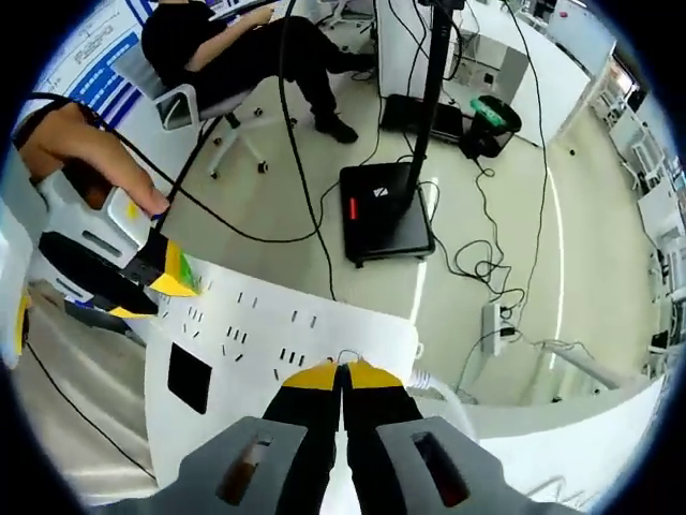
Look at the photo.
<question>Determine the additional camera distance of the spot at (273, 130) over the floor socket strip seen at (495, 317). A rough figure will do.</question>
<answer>502 mm</answer>
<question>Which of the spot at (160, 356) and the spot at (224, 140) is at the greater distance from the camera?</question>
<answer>the spot at (224, 140)</answer>
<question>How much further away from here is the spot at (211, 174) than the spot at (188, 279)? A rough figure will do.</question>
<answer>989 mm</answer>
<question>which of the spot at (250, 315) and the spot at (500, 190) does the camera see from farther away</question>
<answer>the spot at (500, 190)</answer>
